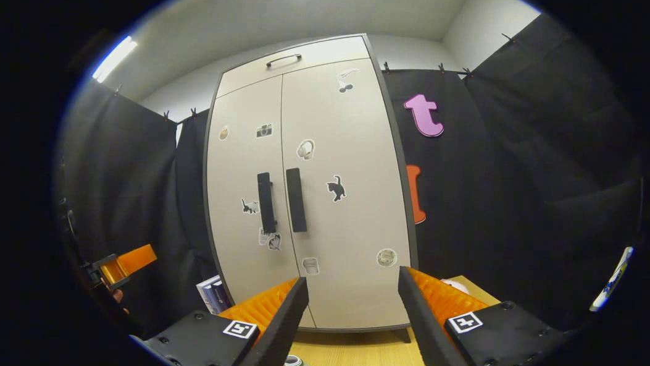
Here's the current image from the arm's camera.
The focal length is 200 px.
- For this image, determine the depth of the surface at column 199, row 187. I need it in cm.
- Estimated at 102.4 cm.
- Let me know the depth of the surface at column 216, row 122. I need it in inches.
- Maybe 19.5 in.
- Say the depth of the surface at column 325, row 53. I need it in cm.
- It's 45.3 cm away.
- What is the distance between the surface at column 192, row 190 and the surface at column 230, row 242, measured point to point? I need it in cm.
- Straight line: 84.1 cm.
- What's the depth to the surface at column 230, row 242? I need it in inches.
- Roughly 17.3 in.
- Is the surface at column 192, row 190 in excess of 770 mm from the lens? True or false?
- true
